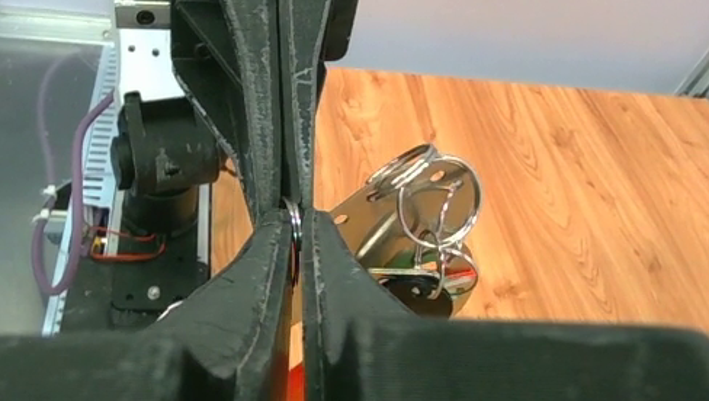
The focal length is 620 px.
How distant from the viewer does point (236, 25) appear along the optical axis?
0.145 m

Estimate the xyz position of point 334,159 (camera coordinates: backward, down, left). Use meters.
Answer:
(-0.679, -0.046, 0.023)

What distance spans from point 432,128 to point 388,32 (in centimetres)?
16.1

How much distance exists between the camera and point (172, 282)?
0.527 m

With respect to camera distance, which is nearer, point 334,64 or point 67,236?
point 67,236

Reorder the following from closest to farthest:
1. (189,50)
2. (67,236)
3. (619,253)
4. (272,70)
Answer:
(272,70) → (189,50) → (67,236) → (619,253)

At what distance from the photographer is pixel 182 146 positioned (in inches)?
18.08

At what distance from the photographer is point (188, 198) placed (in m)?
0.529

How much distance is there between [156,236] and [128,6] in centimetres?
38.1

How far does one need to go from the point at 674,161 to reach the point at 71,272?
717 millimetres

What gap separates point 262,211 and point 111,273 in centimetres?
42.4

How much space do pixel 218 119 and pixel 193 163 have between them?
0.299 meters

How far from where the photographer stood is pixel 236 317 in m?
0.085

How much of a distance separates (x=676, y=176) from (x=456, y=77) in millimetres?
291

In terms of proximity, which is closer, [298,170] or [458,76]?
[298,170]

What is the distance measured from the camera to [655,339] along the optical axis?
0.119 ft

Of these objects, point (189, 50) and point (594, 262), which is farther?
point (594, 262)

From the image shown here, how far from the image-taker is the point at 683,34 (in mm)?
894

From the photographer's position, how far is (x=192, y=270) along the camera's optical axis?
1.768 feet

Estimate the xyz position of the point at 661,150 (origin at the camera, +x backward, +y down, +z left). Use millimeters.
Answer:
(-826, -66, -388)

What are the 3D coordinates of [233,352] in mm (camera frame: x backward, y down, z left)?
(-71, 17, 14)

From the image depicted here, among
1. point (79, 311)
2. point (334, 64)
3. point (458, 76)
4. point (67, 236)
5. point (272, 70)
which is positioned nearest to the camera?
point (272, 70)

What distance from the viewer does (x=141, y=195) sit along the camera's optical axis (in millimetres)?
461
